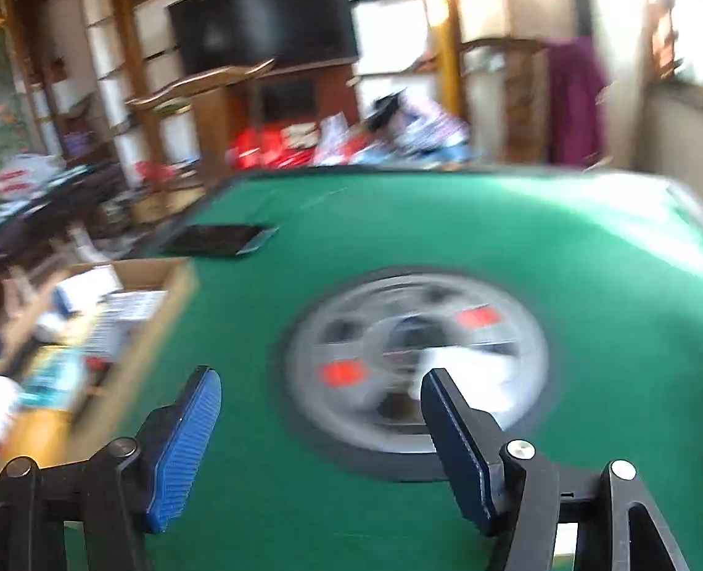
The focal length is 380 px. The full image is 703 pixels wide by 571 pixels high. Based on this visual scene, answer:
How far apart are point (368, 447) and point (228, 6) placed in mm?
2461

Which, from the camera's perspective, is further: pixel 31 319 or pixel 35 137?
pixel 35 137

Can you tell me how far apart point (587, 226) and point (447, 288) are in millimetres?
232

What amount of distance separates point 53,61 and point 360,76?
2792 millimetres

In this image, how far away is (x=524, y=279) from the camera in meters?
0.341

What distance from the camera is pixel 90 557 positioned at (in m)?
0.039

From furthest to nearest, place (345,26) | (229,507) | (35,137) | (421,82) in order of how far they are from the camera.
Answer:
1. (35,137)
2. (421,82)
3. (345,26)
4. (229,507)

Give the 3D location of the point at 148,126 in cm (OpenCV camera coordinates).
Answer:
(-153.3, -122.9, 243.0)

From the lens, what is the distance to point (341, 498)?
19.5 centimetres

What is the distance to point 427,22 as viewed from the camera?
1.708 meters

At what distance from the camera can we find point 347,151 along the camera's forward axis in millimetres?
1899

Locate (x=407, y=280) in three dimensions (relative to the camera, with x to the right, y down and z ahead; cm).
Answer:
(5.4, -0.4, 36.3)

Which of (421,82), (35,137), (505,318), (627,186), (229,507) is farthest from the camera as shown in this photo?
(35,137)

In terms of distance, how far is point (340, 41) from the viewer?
1781mm

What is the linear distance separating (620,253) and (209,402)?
0.436 m

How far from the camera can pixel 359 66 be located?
6.416 ft

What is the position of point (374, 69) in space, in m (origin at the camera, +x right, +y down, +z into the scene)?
(0.152, -1.245, 1.949)

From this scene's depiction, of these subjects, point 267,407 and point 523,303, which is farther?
point 523,303

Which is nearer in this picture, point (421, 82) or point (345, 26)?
point (345, 26)

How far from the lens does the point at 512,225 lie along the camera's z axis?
42.9 centimetres

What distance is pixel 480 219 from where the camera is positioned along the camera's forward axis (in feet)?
1.480

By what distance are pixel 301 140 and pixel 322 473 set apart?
92.88 inches

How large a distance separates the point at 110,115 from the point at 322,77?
5.861 ft
